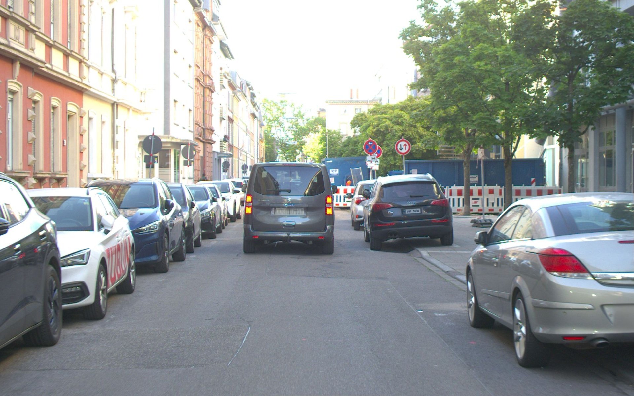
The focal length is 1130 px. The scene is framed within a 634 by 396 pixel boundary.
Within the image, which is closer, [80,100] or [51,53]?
[51,53]

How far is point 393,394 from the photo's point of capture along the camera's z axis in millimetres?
8181

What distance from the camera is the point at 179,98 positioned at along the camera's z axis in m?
59.7

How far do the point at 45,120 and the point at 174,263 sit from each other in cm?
1218

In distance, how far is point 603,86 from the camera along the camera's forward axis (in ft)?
89.1

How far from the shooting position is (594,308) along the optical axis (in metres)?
8.45

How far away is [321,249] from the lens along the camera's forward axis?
80.6ft

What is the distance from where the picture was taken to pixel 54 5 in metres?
29.7

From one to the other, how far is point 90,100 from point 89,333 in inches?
941

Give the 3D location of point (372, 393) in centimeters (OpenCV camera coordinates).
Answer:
(42, 144, 822)

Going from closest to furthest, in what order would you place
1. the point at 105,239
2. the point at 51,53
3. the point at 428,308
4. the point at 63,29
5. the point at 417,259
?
1. the point at 105,239
2. the point at 428,308
3. the point at 417,259
4. the point at 51,53
5. the point at 63,29

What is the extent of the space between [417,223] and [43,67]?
32.6 feet

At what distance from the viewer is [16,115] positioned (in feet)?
82.6

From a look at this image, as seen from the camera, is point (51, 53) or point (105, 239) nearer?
point (105, 239)

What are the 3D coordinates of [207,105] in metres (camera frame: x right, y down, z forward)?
(-6.89, -5.61, 72.46)

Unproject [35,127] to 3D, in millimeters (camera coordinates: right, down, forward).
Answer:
(-6622, -1565, 26843)

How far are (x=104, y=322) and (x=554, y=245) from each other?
5431mm

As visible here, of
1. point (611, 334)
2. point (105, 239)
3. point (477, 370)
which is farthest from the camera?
point (105, 239)

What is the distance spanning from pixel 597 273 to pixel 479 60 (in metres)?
24.1

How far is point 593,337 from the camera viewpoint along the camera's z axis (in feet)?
27.8

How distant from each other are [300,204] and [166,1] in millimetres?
39337

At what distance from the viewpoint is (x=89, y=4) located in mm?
34450
